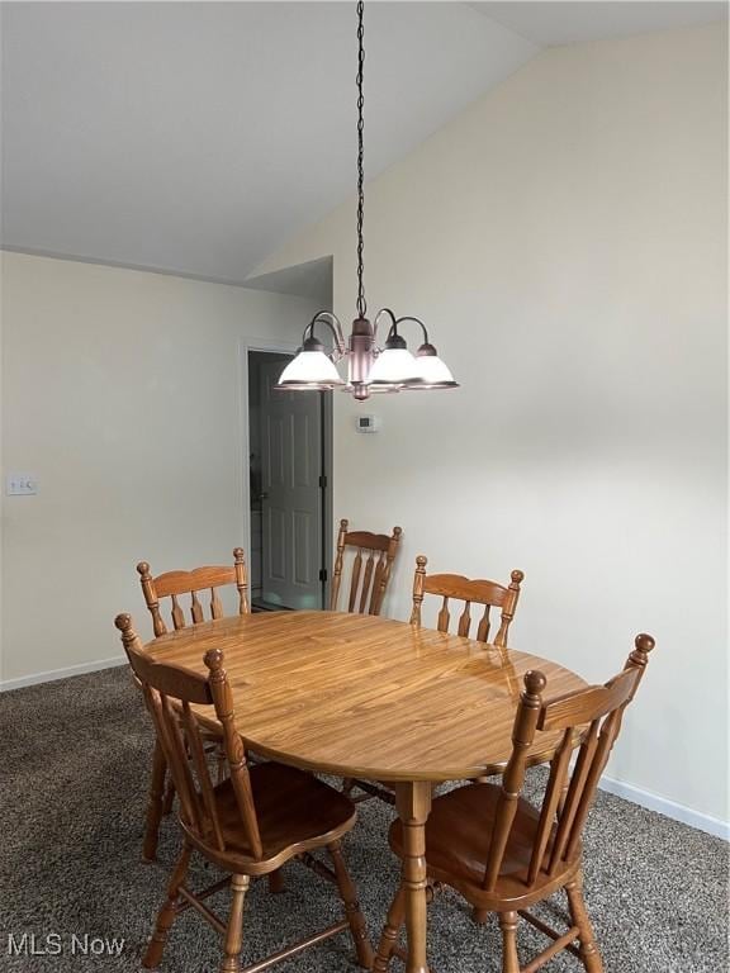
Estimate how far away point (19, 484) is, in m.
3.852
